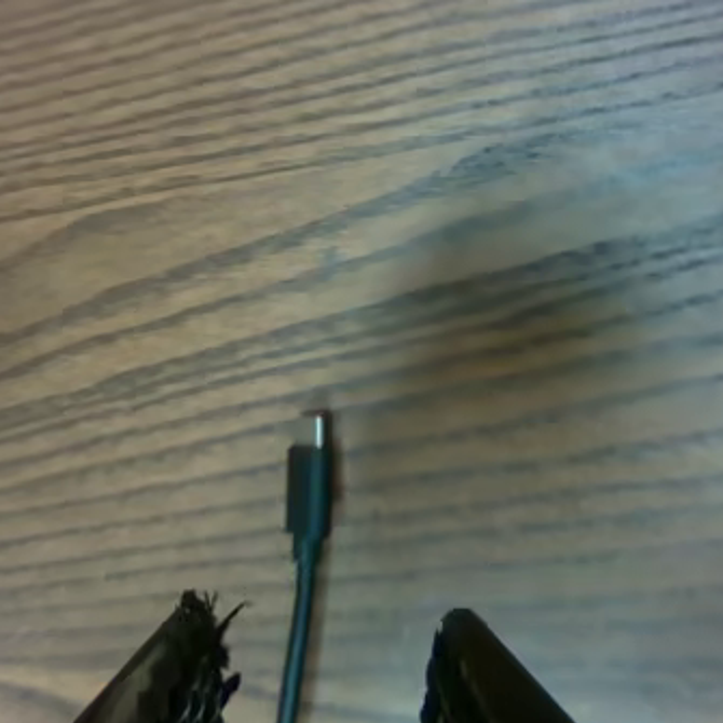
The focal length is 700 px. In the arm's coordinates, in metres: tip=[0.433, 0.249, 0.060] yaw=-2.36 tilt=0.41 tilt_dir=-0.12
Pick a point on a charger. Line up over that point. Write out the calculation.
Charger: at (298, 616)
Where the gripper would land: (418, 508)
Error right in the picture: about -0.027 m
Error up in the picture: about -0.028 m
Picture right, in the arm's axes = (cos(yaw), sin(yaw)) = (cos(-2.36), sin(-2.36)) = (-0.710, -0.704)
Picture up, in the arm's axes = (-sin(yaw), cos(yaw)) = (0.704, -0.710)
Move = error right * picture right + error up * picture up = -0.027 * (-0.710, -0.704) + (-0.028) * (0.704, -0.710) = (-0.001, 0.039) m
New position = tip + move = (0.433, 0.249) + (-0.001, 0.039) = (0.432, 0.288) m
Distance to move = sqrt((-0.001)^2 + 0.039^2) = 0.039 m
Lined up before moving (within 0.02 m)? 0.039 >= 0.02, so no
